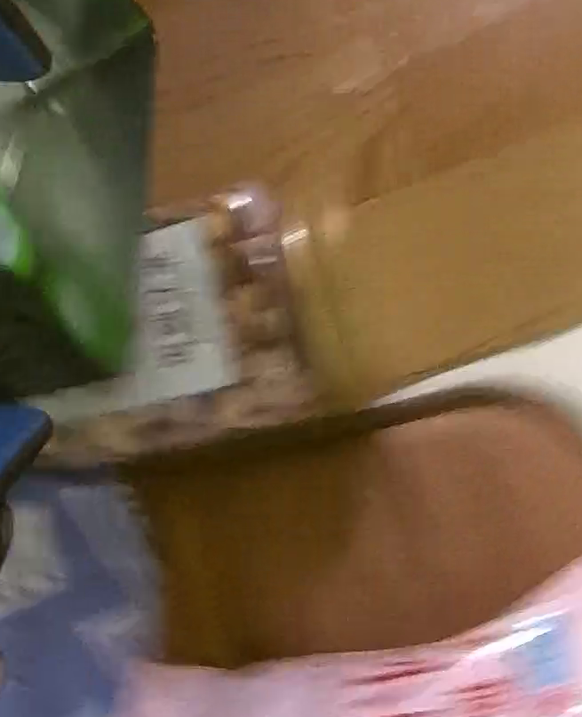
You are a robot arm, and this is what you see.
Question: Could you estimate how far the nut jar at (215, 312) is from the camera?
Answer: 233 millimetres.

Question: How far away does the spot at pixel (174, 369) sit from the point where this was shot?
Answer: Around 245 millimetres.

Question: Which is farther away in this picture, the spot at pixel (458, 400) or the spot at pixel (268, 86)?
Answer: The spot at pixel (268, 86), by depth.

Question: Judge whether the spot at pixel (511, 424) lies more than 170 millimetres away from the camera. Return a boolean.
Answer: true

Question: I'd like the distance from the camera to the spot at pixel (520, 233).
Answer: The depth is 285 millimetres.

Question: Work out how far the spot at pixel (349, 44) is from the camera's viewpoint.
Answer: 318 millimetres, roughly.

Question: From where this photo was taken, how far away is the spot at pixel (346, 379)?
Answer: Around 283 millimetres.

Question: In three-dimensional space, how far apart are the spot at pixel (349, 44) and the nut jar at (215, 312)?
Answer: roughly 180 millimetres

